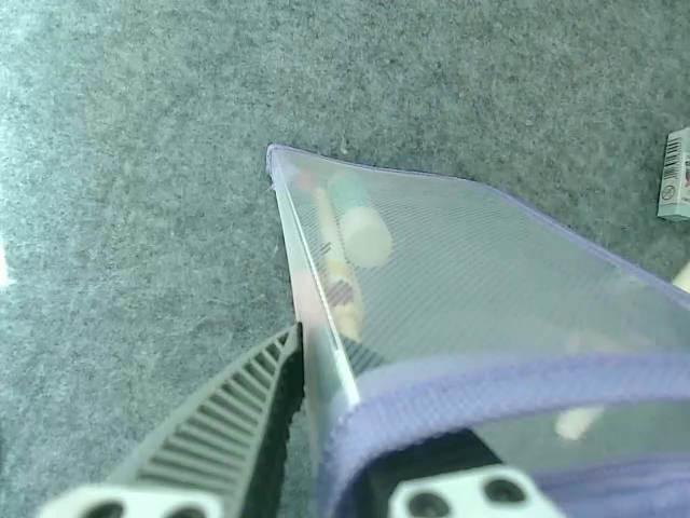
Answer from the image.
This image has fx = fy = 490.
Distance of the spot at pixel x=138, y=406 from the lens? I need it in cm. Number only.
24.7
What's the range from the camera to the spot at pixel x=83, y=70? I need it in cm. Number only.
22.1
how far away is the spot at pixel x=122, y=70 from the camera in this shot
I need it in cm. Number only.
22.4
